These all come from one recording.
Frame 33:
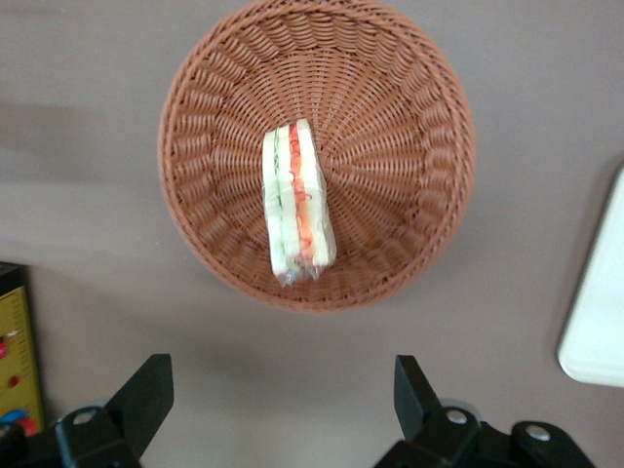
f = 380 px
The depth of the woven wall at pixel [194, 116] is thirty-seven centimetres.
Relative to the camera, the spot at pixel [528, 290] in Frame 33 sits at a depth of forty-two centimetres.
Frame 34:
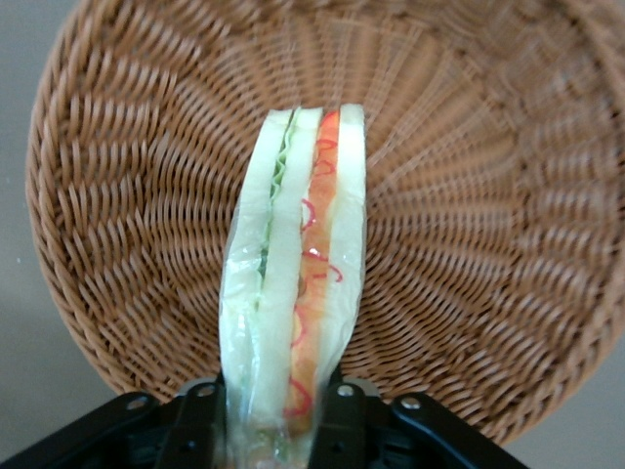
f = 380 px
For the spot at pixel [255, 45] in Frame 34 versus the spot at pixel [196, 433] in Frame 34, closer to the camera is the spot at pixel [196, 433] in Frame 34.
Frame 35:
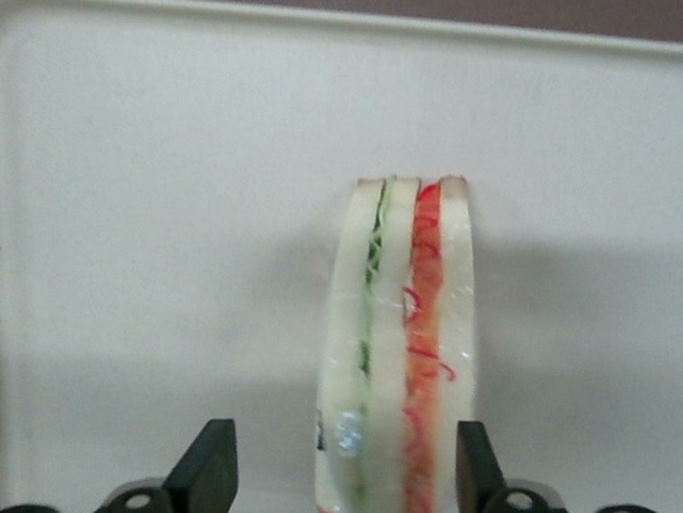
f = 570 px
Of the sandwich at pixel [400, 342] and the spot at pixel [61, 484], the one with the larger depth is the spot at pixel [61, 484].
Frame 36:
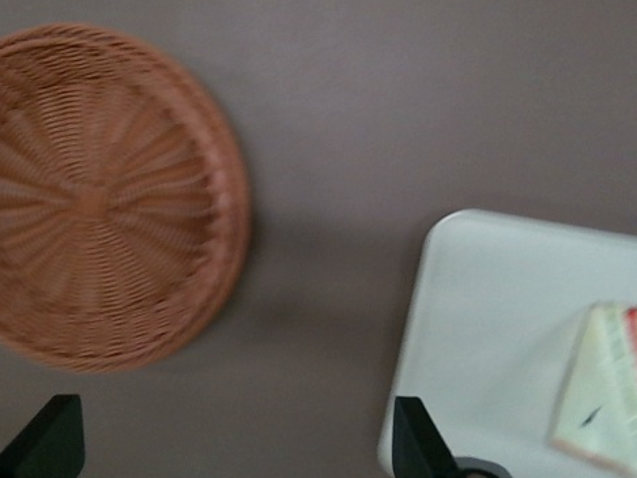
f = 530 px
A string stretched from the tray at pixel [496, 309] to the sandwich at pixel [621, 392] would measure thirteen centimetres.
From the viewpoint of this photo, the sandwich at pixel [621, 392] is forty-nine centimetres away.
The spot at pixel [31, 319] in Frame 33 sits forty-nine centimetres from the camera.
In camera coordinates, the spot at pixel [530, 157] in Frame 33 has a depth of thirty-eight centimetres.
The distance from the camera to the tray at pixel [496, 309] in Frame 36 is forty-nine centimetres.
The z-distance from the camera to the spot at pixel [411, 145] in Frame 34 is twenty-one centimetres.
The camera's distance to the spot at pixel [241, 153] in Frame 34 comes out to twenty-one centimetres.
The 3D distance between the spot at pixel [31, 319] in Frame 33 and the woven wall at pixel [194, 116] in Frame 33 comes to thirty-six centimetres.
